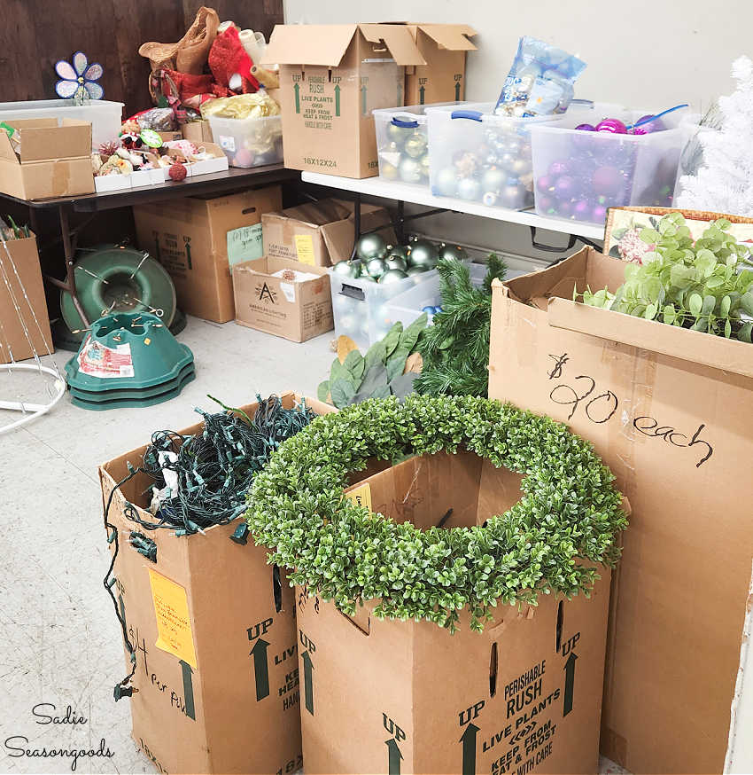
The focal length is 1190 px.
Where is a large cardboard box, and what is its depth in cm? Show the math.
Position in the image: (455, 673)
Endpoints: (298, 606), (599, 713)
Size in pixels = √((599 - 298)² + (713 - 606)²) = 319 px
Physical size ≈ 60.1 cm
Distance from the camera = focal length · physical size / size in pixels = 1190 · 60.1 / 319 = 224.2 cm
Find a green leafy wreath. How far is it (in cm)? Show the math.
Position in the image: (438, 557)
Endpoints: (249, 506), (626, 520)
Size in pixels = √((626 - 249)² + (520 - 506)²) = 377 px
Physical size ≈ 68.5 cm
Distance from the camera = focal length · physical size / size in pixels = 1190 · 68.5 / 377 = 216.2 cm
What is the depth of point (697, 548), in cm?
223.3
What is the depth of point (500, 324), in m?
2.33
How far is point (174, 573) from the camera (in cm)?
222.2
